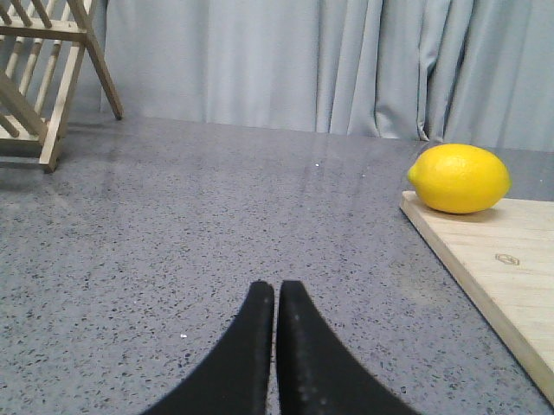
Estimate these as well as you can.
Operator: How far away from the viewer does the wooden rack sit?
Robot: 20.9 inches
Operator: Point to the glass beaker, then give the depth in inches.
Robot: not in the image
